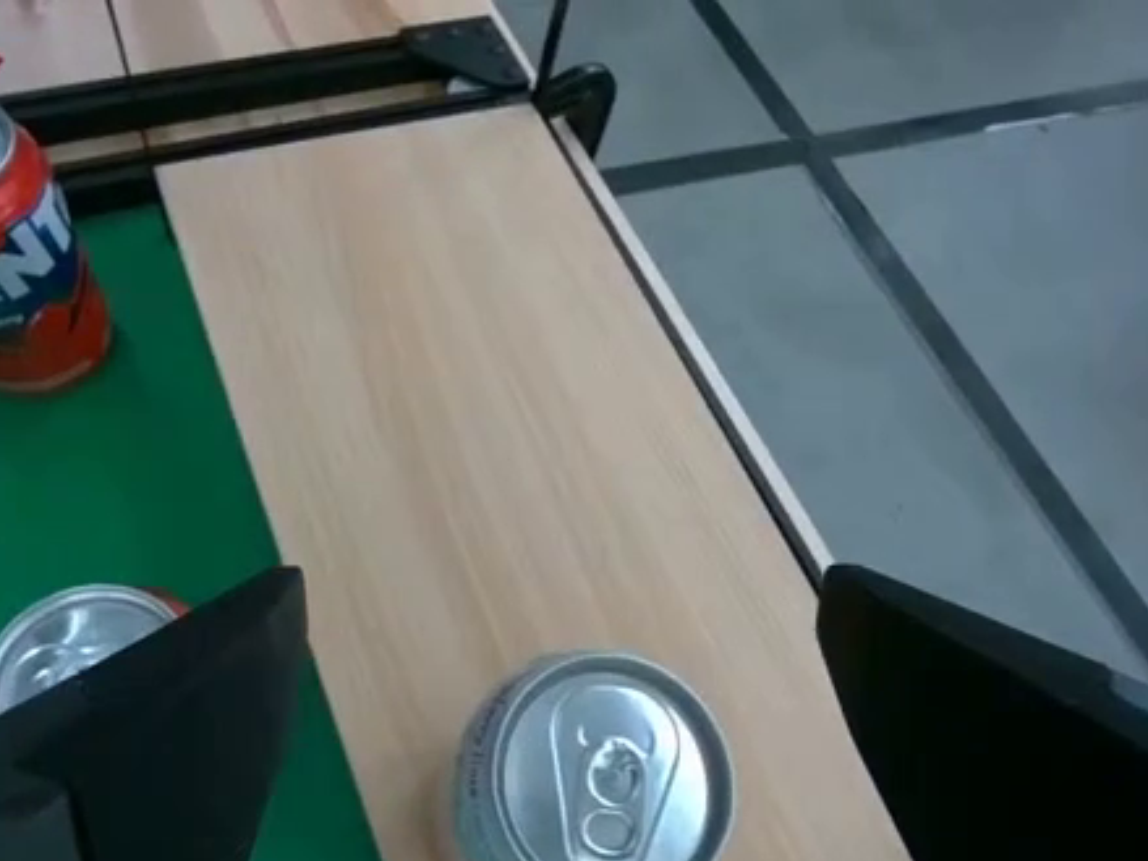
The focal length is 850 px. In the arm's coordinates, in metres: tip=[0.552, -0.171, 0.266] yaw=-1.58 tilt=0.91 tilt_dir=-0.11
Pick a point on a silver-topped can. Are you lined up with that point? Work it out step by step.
Silver-topped can: at (592, 783)
Spot straight below the gripper: (502, 757)
Error right in the picture ≈ 0.019 m
Error up in the picture ≈ -0.005 m
Picture right, in the arm's axes = (cos(yaw), sin(yaw)) = (cos(-1.58), sin(-1.58)) = (-0.009, -1.000)
Picture up, in the arm's axes = (-sin(yaw), cos(yaw)) = (1.000, -0.009)
Move = error right * picture right + error up * picture up = 0.019 * (-0.009, -1.000) + (-0.005) * (1.000, -0.009) = (-0.005, -0.019) m
New position = tip + move = (0.552, -0.171) + (-0.005, -0.019) = (0.547, -0.190) m
Length of the move = sqrt((-0.005)^2 + (-0.019)^2) = 0.01965 m
Lined up (within 0.02 m)? 0.01965 < 0.02, so yes
